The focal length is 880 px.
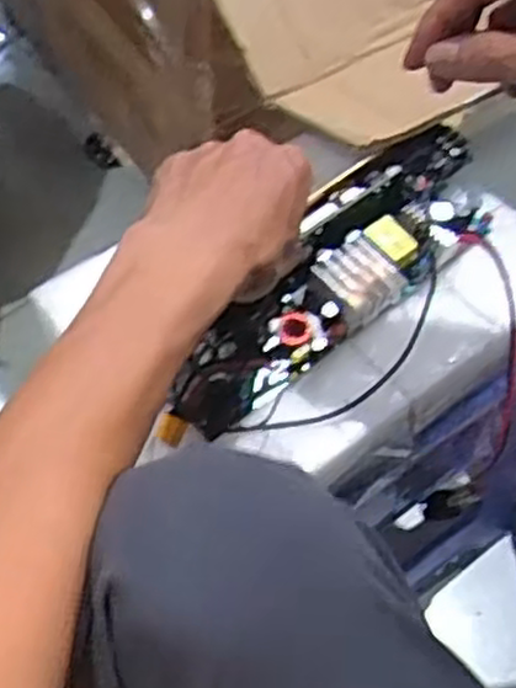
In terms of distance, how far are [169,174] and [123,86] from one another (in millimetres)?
409

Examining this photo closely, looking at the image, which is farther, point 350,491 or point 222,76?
point 222,76

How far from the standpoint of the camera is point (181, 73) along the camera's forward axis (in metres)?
0.706

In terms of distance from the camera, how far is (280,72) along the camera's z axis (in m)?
0.599

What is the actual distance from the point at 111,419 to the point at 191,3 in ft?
1.369

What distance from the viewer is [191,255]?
14.81 inches

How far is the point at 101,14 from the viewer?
0.770m

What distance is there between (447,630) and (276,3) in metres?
0.515

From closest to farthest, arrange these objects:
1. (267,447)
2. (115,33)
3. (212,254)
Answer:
(212,254) → (267,447) → (115,33)

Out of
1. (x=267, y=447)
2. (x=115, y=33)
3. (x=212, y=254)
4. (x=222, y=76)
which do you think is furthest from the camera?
(x=115, y=33)

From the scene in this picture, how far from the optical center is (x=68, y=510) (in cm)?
27.6

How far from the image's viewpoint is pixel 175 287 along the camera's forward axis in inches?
14.24

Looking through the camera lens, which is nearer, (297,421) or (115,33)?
(297,421)

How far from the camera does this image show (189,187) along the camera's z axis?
416mm

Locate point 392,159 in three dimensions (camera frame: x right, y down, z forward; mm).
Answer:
(78, -108, 547)

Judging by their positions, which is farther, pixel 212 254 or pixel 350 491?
pixel 350 491

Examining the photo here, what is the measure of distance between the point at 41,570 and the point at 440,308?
355mm

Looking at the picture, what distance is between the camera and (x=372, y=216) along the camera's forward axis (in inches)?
21.48

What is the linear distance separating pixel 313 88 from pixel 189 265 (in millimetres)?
265

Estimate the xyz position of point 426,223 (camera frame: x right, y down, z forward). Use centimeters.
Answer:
(10.0, -7.1, 55.5)

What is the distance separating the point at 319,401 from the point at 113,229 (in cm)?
43.4

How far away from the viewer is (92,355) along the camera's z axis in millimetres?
328

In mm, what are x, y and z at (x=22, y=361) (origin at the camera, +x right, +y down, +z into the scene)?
(-246, 18, 903)
